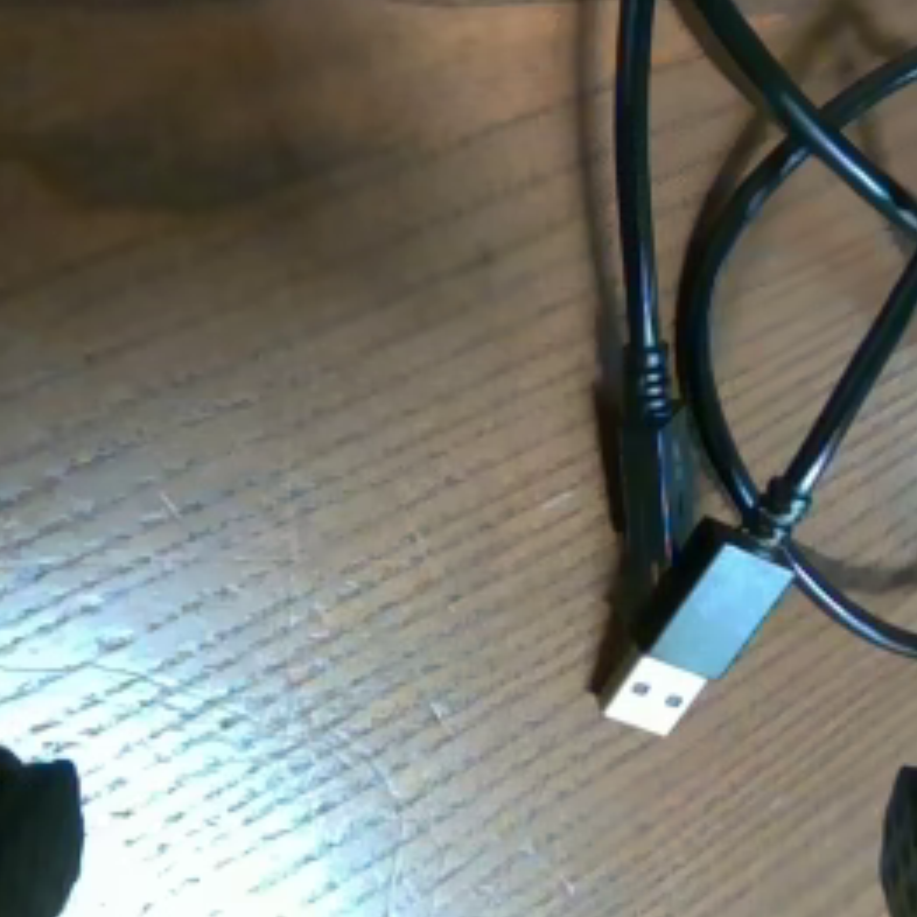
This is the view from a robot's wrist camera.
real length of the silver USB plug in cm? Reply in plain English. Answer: Roughly 3.3 cm.
